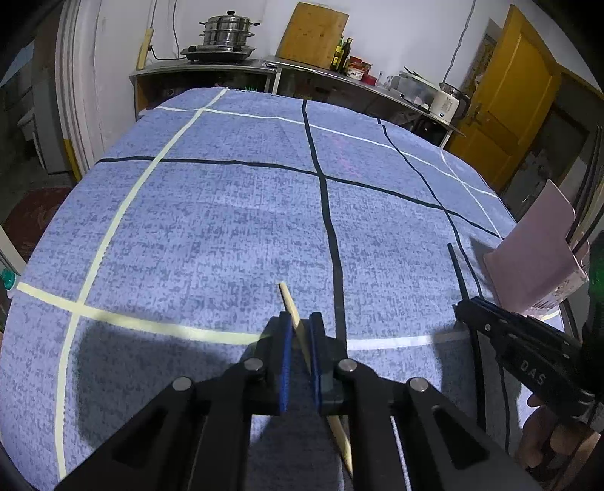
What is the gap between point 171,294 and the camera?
0.380 feet

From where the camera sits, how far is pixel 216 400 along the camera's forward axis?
0.06 m

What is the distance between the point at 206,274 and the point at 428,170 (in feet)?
1.23

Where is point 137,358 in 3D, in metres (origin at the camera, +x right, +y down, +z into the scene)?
(-0.082, 0.050, 0.090)

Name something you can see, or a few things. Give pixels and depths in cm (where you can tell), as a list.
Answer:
- yellow door (509, 101)
- steel counter (201, 65)
- steamer pot (226, 32)
- blue checked tablecloth (211, 211): 15.8 cm
- wooden chopstick (296, 321)

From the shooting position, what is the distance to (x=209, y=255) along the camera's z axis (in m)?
0.14

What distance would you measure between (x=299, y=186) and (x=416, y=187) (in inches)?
6.51

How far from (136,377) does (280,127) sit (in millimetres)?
310

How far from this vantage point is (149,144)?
0.636 feet

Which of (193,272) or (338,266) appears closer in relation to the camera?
(193,272)

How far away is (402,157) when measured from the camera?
0.32m

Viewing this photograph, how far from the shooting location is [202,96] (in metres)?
0.32

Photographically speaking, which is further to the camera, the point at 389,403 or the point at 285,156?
the point at 285,156

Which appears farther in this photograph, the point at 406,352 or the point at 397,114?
the point at 397,114

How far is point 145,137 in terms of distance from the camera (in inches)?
7.95

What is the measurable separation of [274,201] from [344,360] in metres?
0.14

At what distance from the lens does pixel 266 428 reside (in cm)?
8.9

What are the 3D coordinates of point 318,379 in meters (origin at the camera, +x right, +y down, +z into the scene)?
(0.007, 0.041, 0.073)
